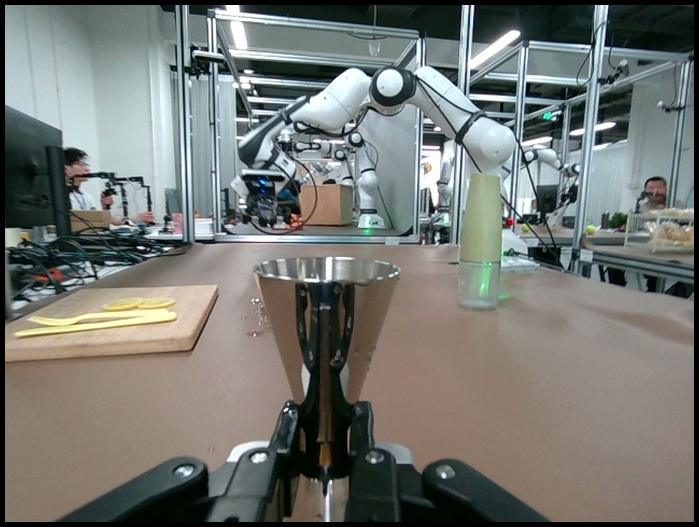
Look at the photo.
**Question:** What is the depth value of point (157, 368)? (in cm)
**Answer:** 44.5

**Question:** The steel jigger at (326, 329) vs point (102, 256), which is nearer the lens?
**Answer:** steel jigger at (326, 329)

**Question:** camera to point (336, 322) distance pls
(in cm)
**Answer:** 12.2

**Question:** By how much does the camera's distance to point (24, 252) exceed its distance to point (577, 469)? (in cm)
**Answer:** 64.4

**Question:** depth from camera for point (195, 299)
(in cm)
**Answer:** 68.5

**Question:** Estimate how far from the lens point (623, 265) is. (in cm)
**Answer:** 168.7

